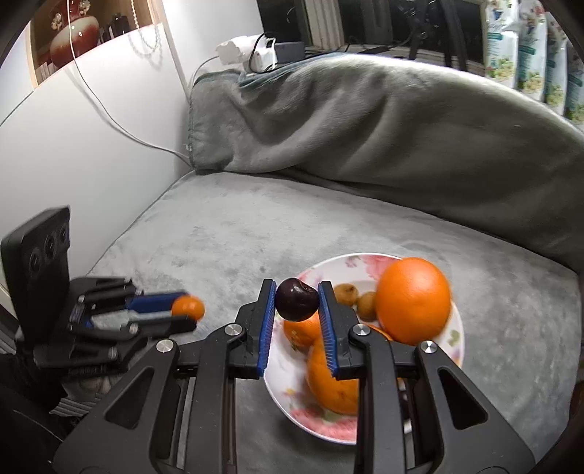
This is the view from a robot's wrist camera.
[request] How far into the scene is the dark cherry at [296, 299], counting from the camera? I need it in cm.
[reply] About 11.3 cm.
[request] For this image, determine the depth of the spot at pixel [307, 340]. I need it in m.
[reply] About 0.162 m.
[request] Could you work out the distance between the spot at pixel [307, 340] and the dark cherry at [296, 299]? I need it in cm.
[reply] About 7.1 cm.
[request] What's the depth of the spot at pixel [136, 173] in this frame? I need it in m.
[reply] About 0.384 m.
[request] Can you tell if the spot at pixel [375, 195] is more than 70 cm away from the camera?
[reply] No.
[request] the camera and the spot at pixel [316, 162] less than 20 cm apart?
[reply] No.
